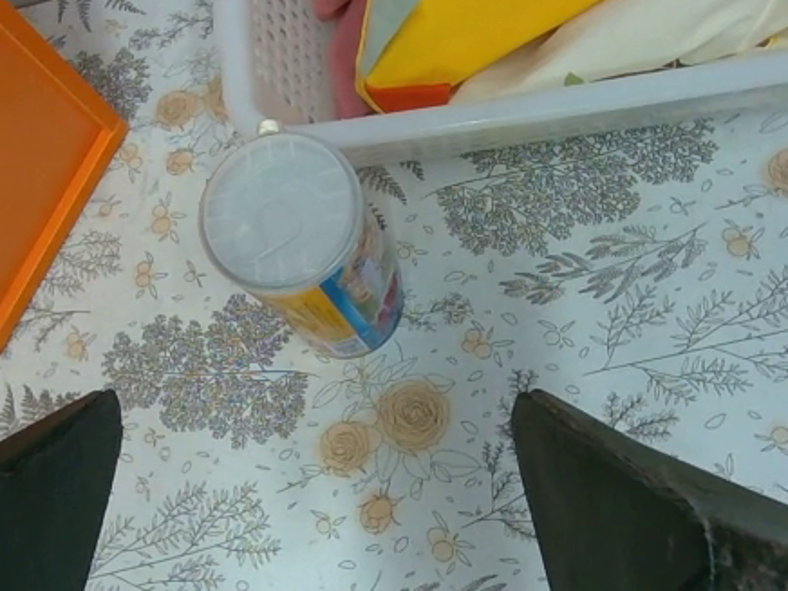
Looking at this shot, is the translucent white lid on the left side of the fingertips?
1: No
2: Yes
2
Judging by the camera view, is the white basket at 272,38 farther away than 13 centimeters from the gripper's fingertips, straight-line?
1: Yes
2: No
1
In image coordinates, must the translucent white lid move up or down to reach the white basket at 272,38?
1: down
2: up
2
